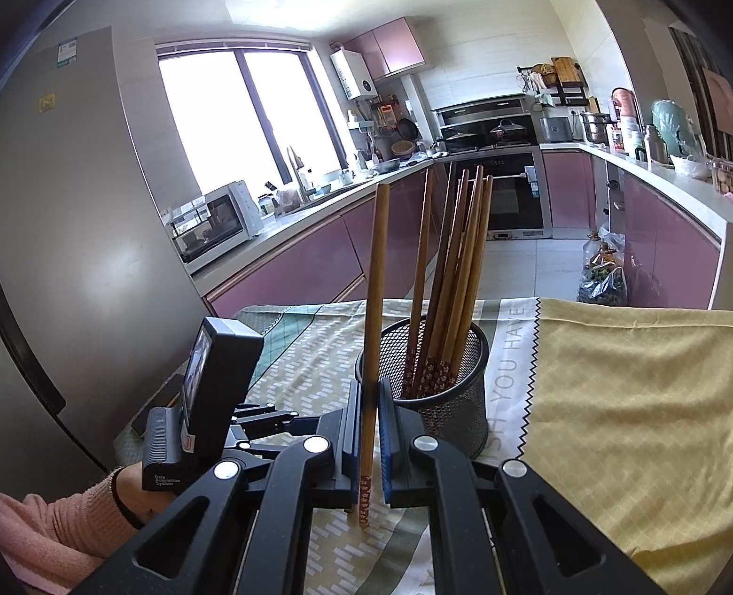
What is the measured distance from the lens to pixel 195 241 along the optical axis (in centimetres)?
93.1

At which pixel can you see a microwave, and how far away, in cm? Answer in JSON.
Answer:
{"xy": [214, 219], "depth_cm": 97.1}

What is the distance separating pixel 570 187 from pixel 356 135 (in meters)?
1.82

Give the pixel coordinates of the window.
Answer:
(243, 119)

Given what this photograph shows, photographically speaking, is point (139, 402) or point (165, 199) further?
point (165, 199)

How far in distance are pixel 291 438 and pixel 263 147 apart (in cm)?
195.9

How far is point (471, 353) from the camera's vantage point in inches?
7.93

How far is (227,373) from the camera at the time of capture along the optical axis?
0.14m

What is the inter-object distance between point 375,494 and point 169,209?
1.48 metres

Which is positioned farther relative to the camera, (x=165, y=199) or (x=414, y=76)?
(x=414, y=76)

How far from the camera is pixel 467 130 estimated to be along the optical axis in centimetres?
216.7

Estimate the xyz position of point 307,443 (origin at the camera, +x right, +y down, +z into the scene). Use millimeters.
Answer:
(-18, 43, 77)

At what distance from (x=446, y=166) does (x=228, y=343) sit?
2431mm

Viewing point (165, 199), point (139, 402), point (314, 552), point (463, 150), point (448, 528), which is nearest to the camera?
point (448, 528)

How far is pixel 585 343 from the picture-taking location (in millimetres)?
239

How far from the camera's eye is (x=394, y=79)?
90.01 inches

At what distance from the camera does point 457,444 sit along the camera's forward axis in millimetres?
178

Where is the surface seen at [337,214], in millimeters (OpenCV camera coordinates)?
(-133, -379, 1273)

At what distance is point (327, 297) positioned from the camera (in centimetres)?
121.5
